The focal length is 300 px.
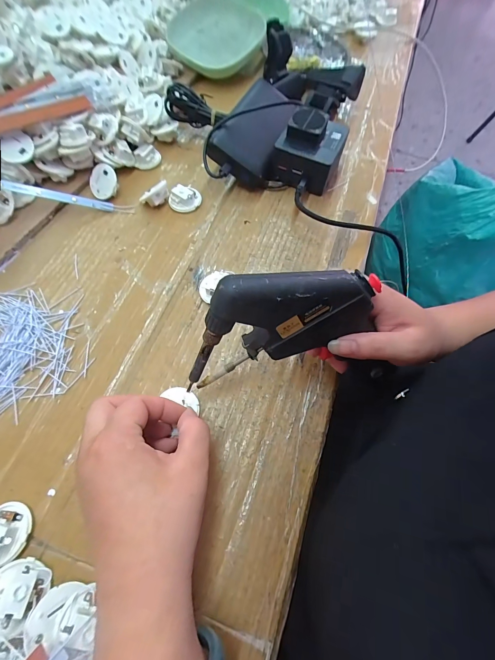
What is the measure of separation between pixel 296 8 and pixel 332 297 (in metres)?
0.65

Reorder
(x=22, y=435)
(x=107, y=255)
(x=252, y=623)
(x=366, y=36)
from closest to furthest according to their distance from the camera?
(x=252, y=623) → (x=22, y=435) → (x=107, y=255) → (x=366, y=36)

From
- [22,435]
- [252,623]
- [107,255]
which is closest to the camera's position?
[252,623]

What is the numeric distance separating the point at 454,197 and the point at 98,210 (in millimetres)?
664

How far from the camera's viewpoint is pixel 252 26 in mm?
479

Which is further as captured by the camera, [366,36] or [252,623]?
[366,36]

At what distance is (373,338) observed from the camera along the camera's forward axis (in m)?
0.22

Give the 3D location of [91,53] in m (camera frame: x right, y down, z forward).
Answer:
(-0.199, -0.353, 0.380)

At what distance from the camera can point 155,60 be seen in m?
0.42

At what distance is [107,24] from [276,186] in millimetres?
321

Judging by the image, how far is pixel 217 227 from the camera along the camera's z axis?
1.146 feet

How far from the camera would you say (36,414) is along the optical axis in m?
0.25

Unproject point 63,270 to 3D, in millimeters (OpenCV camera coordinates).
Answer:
(-196, -64, 318)

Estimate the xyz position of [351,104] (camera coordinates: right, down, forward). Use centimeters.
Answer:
(15.7, -34.2, 45.0)

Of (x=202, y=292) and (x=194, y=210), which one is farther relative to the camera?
(x=194, y=210)

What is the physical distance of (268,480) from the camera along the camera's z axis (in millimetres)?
238

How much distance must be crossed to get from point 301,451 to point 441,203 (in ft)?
2.12

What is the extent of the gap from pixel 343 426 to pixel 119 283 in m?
0.26

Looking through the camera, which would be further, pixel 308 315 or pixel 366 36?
pixel 366 36

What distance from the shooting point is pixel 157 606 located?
5.55 inches

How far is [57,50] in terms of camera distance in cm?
36.2

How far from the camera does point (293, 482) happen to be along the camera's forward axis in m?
0.24

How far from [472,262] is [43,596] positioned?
2.664 ft
